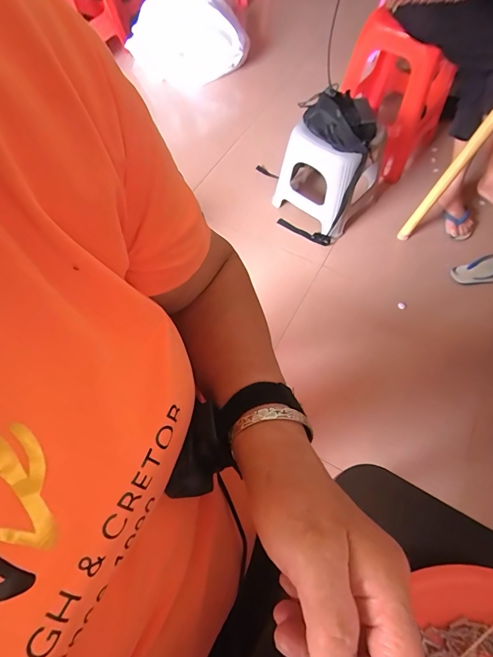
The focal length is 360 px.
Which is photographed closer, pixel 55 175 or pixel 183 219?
pixel 55 175

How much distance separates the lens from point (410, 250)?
1.341m

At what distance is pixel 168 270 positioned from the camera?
0.771ft

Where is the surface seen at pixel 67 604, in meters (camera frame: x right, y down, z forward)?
(-0.078, 0.120, 0.156)

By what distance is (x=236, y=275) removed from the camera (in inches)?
12.99

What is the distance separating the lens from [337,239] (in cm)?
134.3

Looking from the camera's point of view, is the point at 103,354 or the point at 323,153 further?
the point at 323,153

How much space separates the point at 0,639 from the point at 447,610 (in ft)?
0.780

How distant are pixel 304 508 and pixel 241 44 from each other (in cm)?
197.7

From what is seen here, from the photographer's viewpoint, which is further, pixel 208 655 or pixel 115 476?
pixel 208 655

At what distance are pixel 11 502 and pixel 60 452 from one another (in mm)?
24

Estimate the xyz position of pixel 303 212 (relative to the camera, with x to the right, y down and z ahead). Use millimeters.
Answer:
(210, -430, 1333)

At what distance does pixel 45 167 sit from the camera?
146 mm

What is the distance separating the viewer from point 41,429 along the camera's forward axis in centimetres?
15.4

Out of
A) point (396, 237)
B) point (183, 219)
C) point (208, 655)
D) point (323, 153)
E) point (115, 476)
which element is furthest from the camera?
point (396, 237)

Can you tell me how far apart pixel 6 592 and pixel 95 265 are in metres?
0.138

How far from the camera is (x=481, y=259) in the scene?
1.253m

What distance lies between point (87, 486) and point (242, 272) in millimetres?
225

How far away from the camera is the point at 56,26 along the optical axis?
0.493ft

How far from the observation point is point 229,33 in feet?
5.283

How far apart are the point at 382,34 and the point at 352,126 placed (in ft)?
0.971

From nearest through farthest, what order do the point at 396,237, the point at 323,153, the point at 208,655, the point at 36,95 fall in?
the point at 36,95 → the point at 208,655 → the point at 323,153 → the point at 396,237

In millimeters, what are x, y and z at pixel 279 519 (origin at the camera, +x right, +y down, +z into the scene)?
(15, 88, 166)
